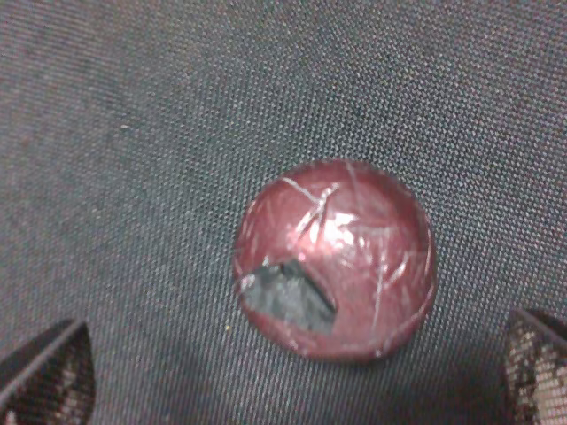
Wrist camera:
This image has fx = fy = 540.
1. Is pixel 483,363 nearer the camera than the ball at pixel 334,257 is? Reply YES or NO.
NO
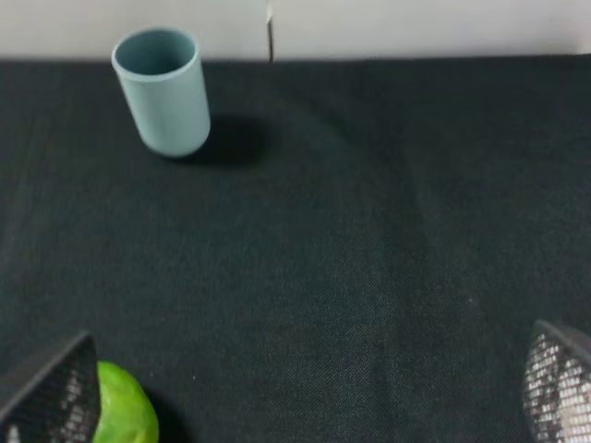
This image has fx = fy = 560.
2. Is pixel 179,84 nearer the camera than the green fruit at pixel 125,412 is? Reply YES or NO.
NO
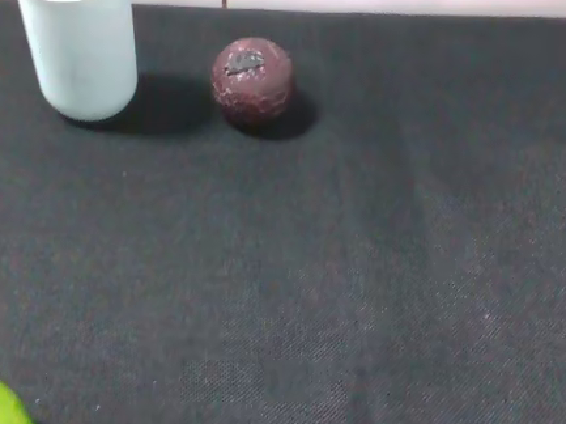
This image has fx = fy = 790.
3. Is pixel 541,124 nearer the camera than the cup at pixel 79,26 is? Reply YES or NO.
NO
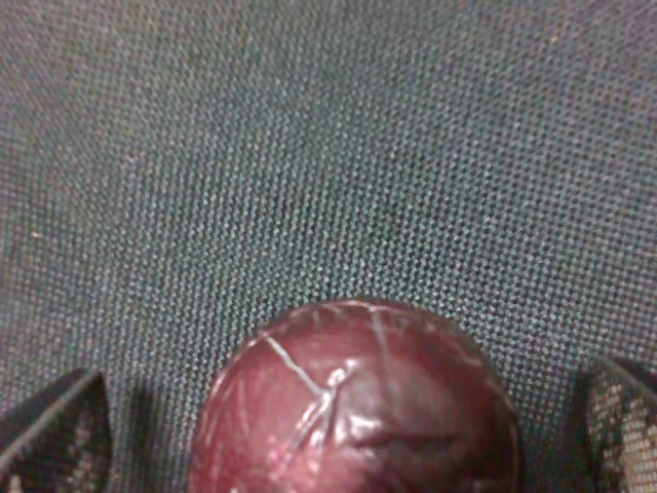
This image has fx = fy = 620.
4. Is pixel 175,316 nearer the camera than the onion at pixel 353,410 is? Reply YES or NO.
NO
